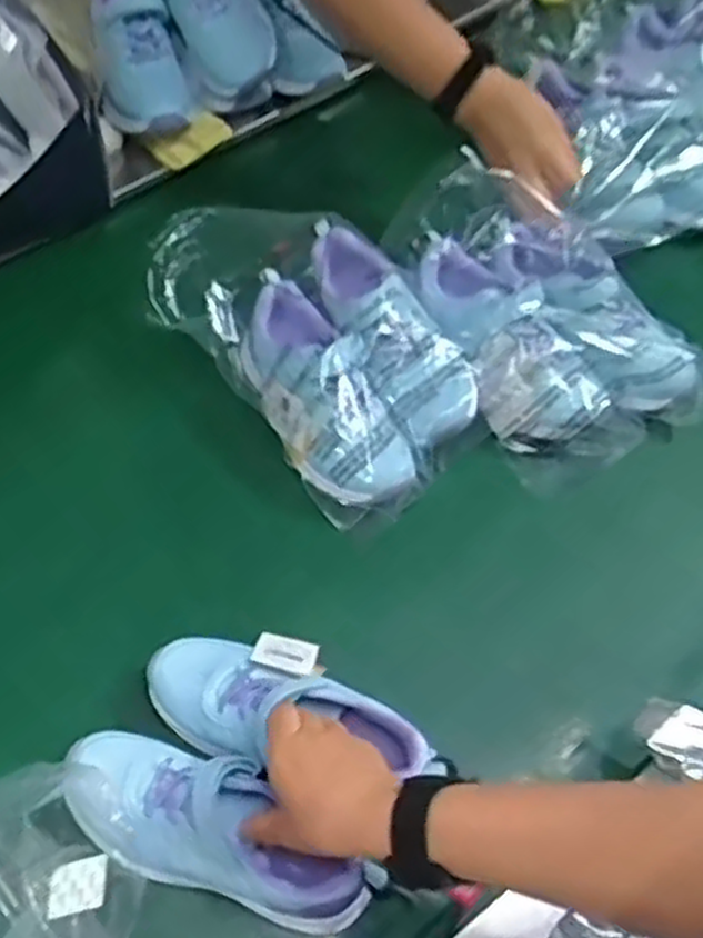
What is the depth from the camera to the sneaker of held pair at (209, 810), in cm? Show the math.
Edges: (64, 774), (369, 883)
Actual size parallel to the image plane ≈ 23.2 cm
Size in the image = √((369 − 64)² + (883 − 774)²) = 324 px
Focal length ≈ 890 px
Depth = focal length × actual size ÷ size in the image = 890 × 23.2 ÷ 324 = 63.7 cm
